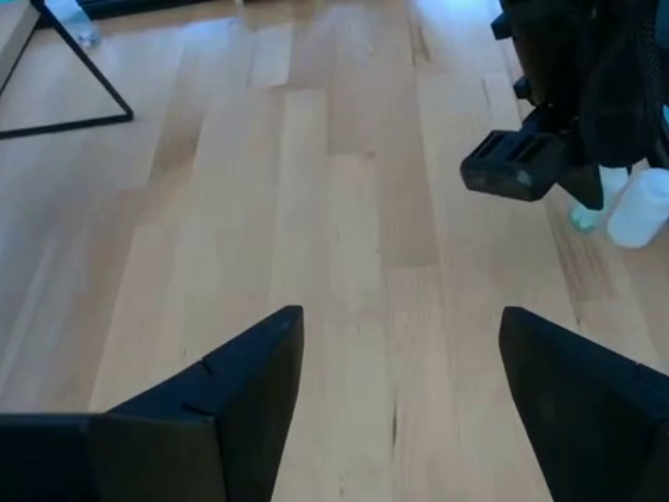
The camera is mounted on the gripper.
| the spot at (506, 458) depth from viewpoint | 11.2 inches. |
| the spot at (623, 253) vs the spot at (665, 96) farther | The spot at (623, 253). |
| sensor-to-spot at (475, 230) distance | 14.7 inches. |
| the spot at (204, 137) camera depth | 19.4 inches. |
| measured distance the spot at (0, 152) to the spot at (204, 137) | 10.0 inches. |
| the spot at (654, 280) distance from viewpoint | 12.7 inches. |
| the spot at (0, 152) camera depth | 21.4 inches. |
